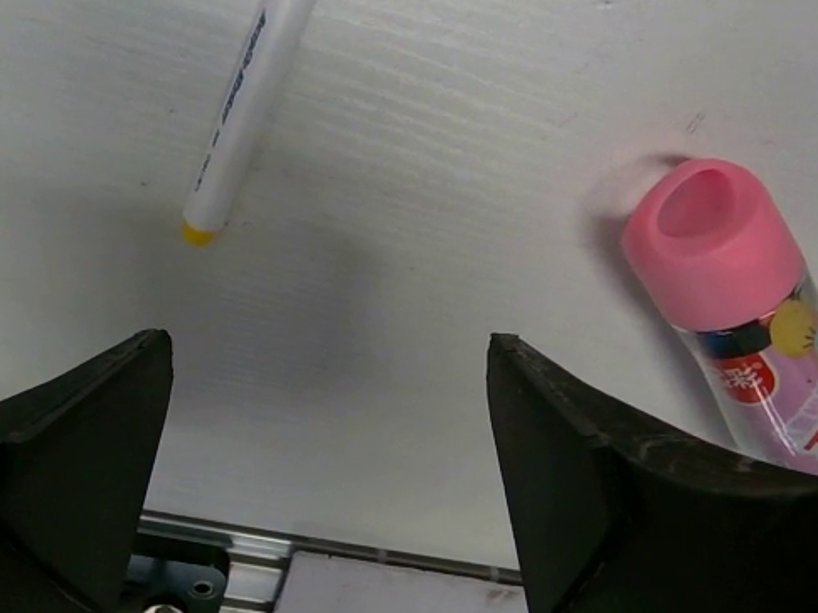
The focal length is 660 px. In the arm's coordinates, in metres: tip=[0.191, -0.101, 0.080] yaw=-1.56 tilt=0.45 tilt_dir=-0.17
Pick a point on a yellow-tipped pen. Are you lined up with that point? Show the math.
Yellow-tipped pen: at (265, 49)
Going straight down, the gripper lands at: (314, 230)
Error right in the image ≈ -0.012 m
Error up in the image ≈ 0.056 m
Image right, in the arm's axes = (cos(yaw), sin(yaw)) = (cos(-1.56), sin(-1.56)) = (0.011, -1.000)
Image up, in the arm's axes = (-sin(yaw), cos(yaw)) = (1.000, 0.011)
Move = error right · image right + error up · image up = -0.012 · (0.011, -1.000) + 0.056 · (1.000, 0.011) = (0.056, 0.013) m
Target = tip + move = (0.191, -0.101) + (0.056, 0.013) = (0.247, -0.088) m
Length of the move = √(0.056² + 0.013²) = 0.057 m
Lined up (within 0.02 m)? 0.057 ≥ 0.02, so no
